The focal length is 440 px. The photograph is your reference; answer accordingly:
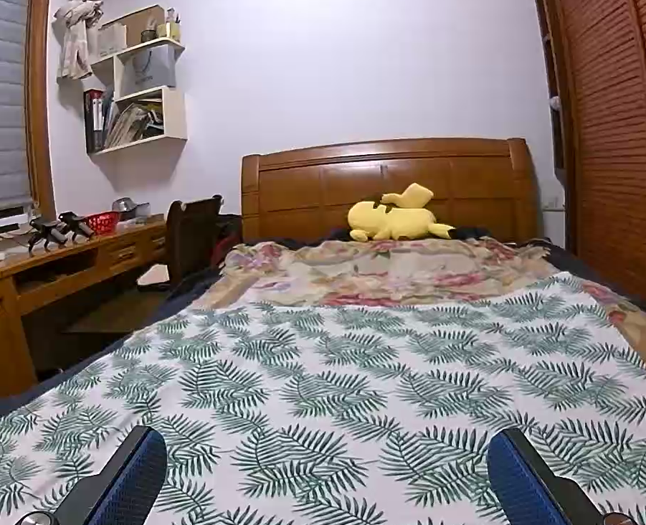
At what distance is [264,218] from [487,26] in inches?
63.12

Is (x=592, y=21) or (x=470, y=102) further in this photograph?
(x=470, y=102)

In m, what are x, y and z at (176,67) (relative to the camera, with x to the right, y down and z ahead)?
(-0.838, -1.146, 2.320)

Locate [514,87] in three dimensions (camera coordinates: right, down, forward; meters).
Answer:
(1.007, -0.950, 2.085)

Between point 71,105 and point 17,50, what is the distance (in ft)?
1.673

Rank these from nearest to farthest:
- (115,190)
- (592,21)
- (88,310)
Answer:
(592,21) < (88,310) < (115,190)

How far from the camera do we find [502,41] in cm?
205.1

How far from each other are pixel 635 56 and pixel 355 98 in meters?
1.546

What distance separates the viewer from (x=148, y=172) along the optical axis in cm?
244.0

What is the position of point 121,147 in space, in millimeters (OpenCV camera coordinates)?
(-1130, -671, 2286)

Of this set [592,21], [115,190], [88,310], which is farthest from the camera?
[115,190]

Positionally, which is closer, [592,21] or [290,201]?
[592,21]

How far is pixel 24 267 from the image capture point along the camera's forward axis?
139.1 cm

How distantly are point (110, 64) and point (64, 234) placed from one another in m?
1.061

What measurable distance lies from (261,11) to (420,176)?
4.222 feet

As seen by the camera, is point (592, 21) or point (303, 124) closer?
point (592, 21)

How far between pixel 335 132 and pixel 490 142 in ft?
2.645

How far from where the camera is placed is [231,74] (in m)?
2.290

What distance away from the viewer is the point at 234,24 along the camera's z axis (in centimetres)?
224.1

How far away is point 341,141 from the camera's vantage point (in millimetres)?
2268

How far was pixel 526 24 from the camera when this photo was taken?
200.7 cm

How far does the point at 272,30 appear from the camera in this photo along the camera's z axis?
222.2 cm

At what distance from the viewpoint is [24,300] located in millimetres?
1373
